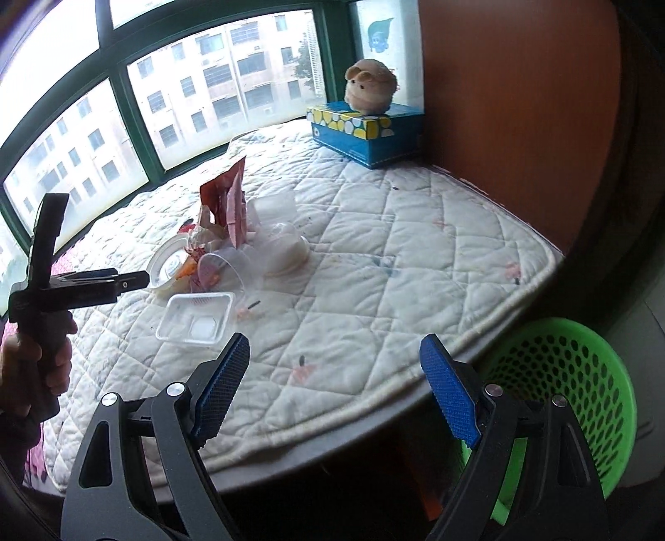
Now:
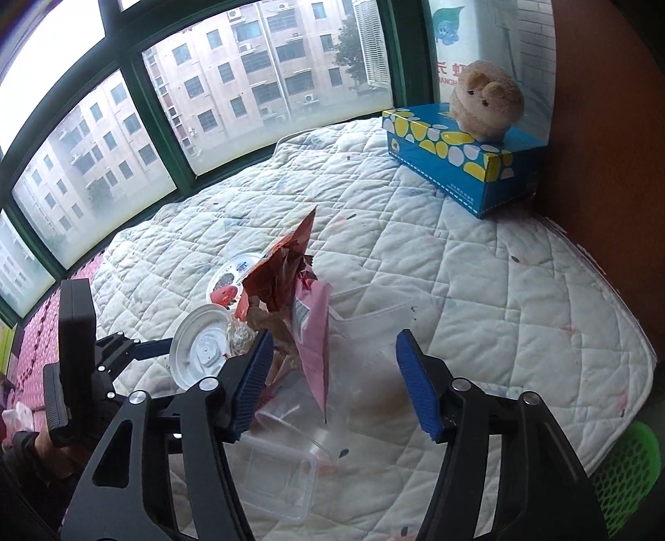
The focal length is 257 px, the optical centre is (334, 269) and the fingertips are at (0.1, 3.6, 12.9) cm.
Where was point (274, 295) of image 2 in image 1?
[218, 212]
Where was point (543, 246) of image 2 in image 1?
[422, 180]
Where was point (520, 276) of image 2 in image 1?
[396, 196]
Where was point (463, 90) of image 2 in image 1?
[349, 81]
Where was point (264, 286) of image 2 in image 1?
[212, 199]
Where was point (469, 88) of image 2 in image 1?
[351, 78]
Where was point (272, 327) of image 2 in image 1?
[216, 228]
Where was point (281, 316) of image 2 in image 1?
[222, 227]
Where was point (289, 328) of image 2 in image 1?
[226, 229]
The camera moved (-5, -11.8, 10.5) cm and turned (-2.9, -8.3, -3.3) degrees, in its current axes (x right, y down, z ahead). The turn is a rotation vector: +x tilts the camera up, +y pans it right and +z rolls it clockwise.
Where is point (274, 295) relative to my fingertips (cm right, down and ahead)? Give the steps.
Match in image 1: (218, 212)
Lens distortion: too large to triangulate
Depth ≈ 19.1 cm
Right of the camera ≈ -4.6 cm
Down from the camera ≈ 2.0 cm
Offset = (right, down, depth) - fingertips = (-4.6, 2.0, 19.1) - (0.1, 3.6, 12.9) = (-4.7, -1.6, 6.2) cm
If I closed now, would that point be between the fingertips? no
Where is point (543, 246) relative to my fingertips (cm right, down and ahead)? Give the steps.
Match in image 1: (422, 180)
Lens distortion: too large to triangulate
Depth ≈ 22.5 cm
Right of the camera ≈ 24.3 cm
Down from the camera ≈ -2.6 cm
Offset = (right, down, depth) - fingertips = (24.3, -2.6, 22.5) - (0.1, 3.6, 12.9) = (24.2, -6.2, 9.6) cm
If I closed now, would that point be between the fingertips? no
